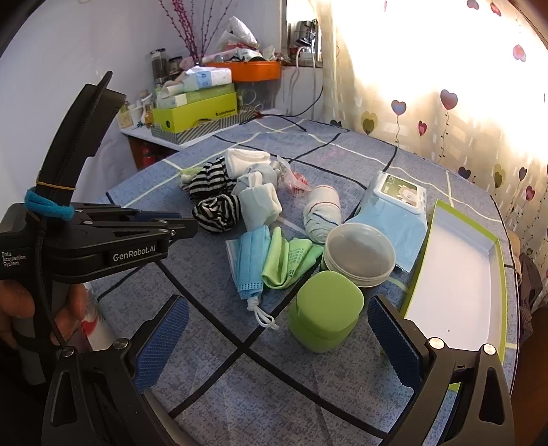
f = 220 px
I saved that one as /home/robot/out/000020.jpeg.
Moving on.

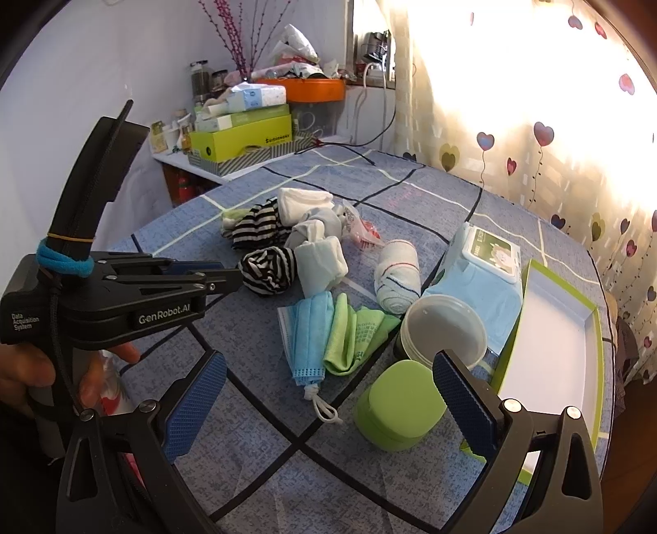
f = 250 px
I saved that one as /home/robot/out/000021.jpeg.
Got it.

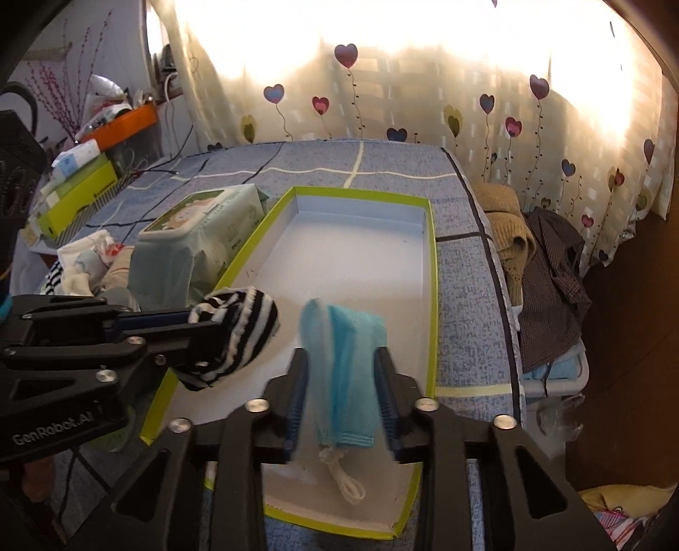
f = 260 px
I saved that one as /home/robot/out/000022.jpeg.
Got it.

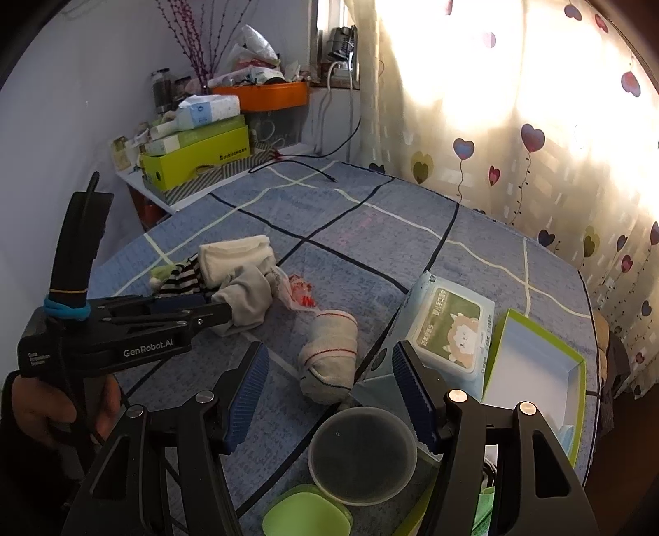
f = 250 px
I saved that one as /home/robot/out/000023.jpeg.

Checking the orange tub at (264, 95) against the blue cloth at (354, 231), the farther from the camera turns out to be the orange tub.
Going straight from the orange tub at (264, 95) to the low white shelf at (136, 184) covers 47.1 cm.
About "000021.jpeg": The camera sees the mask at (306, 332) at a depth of 19.7 cm.
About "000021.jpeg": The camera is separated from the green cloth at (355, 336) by 20.8 cm.
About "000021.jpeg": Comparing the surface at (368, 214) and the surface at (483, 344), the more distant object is the surface at (368, 214).
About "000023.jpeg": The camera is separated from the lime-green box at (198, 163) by 50.9 cm.
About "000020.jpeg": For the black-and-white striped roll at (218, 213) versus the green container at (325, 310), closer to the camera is the green container.
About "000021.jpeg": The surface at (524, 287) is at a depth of 23.9 cm.
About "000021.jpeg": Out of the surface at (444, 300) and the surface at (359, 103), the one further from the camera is the surface at (359, 103).
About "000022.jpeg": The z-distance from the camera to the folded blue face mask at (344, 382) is 12.7 cm.
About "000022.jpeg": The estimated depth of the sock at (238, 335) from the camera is 11.9 cm.
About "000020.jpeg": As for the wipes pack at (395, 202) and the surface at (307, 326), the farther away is the wipes pack at (395, 202).
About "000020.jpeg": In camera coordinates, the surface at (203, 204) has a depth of 27.8 cm.
